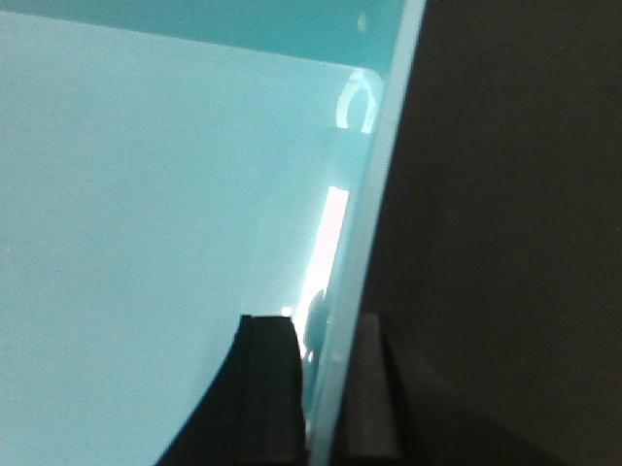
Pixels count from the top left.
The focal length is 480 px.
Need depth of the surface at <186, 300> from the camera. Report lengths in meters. About 0.202 meters
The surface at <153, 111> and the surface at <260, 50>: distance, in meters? About 0.054 meters
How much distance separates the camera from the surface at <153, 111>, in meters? About 0.208 meters
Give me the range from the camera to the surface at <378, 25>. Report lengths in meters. About 0.181 meters
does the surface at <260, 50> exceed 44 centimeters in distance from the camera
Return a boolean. False
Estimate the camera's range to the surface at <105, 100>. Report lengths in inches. About 8.3 inches
